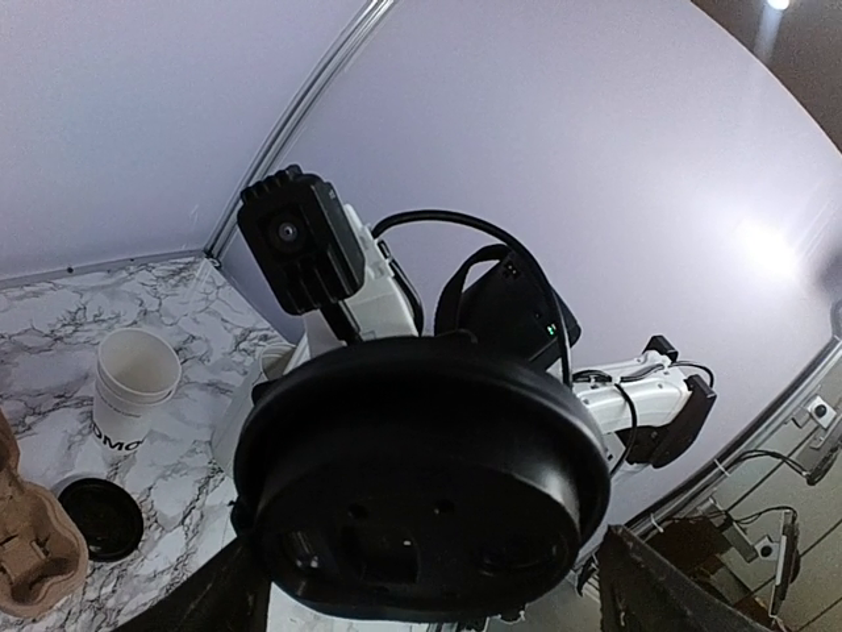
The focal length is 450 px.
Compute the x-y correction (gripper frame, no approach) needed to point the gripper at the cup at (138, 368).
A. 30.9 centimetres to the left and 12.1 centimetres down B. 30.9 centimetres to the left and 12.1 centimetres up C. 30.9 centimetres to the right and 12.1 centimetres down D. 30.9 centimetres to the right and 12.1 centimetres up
A
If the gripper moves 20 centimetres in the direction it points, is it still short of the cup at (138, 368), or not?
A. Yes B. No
A
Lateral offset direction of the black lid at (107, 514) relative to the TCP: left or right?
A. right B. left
B
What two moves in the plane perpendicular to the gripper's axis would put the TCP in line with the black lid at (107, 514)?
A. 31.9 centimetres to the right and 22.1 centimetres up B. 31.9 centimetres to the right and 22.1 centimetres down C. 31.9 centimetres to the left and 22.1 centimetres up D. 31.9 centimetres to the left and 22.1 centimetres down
D
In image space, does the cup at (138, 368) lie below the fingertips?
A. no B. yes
A
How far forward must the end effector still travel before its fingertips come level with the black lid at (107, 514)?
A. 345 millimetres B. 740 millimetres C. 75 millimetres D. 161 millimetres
D
